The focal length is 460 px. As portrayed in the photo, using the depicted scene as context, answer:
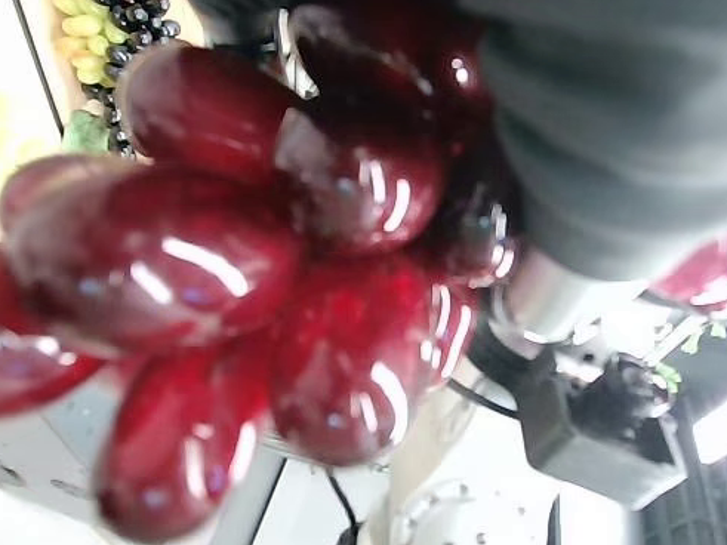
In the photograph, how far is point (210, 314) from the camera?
0.07 m

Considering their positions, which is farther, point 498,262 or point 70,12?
point 70,12

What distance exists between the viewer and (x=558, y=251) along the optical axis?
9.3cm

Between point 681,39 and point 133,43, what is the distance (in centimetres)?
48.4

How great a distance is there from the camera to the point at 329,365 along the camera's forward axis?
88 mm

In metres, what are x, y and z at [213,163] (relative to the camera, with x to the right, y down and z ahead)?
(-0.028, -0.021, 0.091)

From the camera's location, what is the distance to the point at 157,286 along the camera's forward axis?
0.07m

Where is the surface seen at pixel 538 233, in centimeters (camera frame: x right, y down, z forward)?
(3.6, -0.8, 9.4)

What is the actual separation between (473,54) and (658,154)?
0.04 meters

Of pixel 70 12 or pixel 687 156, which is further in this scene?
pixel 70 12

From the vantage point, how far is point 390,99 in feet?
0.30

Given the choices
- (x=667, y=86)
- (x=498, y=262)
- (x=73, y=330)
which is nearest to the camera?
(x=667, y=86)

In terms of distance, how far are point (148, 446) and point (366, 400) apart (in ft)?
0.13

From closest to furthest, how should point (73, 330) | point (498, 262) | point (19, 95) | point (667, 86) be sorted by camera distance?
point (667, 86), point (73, 330), point (498, 262), point (19, 95)

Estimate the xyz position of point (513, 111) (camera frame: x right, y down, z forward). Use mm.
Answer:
(24, -26, 73)

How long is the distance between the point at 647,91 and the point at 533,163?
0.02 m

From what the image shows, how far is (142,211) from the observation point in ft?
0.25

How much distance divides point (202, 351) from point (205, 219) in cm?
2.7

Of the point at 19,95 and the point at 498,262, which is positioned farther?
the point at 19,95

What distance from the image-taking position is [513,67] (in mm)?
63

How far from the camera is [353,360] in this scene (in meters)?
0.09

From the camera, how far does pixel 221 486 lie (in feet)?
0.30
